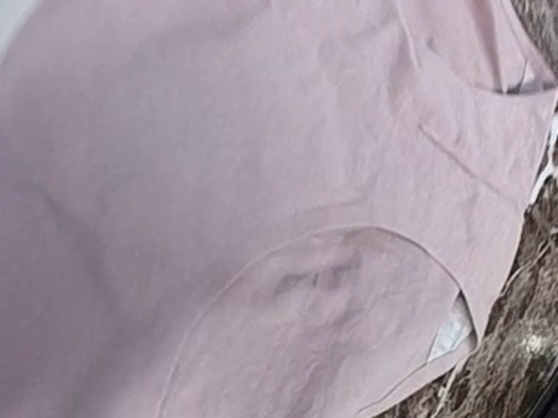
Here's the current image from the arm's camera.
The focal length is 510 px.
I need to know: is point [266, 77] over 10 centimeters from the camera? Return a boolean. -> true
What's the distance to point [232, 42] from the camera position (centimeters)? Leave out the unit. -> 16.2
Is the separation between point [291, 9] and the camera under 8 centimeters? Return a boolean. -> false
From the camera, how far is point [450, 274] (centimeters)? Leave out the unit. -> 20.6
